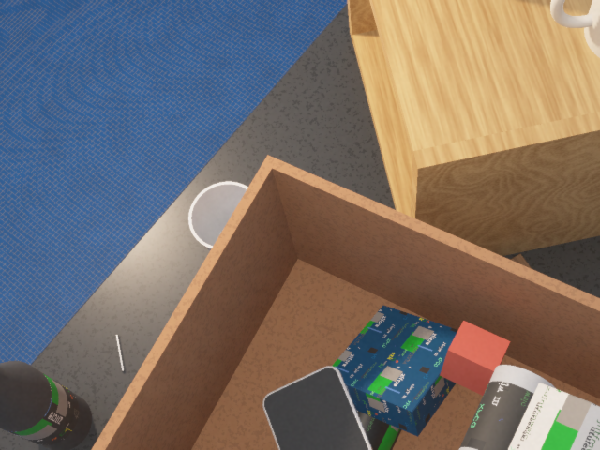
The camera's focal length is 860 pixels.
How much distance separates the camera from the box located at [397, 368]? [millimeters]
about 764 mm
From where this photo was taken, how far away is point [192, 130]? [millimeters]
about 1889 mm
how far away is the box located at [397, 368] from the block located at [473, 357]
[millimeters]
about 77 mm
Which is the closer of the two, the block located at [473, 357] or point [197, 443]?
the block located at [473, 357]
Tell me by how much point [161, 18] is farther from the camera than point [17, 419]. [millimeters]
about 1271 mm
How far away does point [427, 297] sit from the point where this was shot? [millimeters]
about 832 mm
Can you tell how far point [573, 39] is from the camera? [millimeters]
about 722 mm
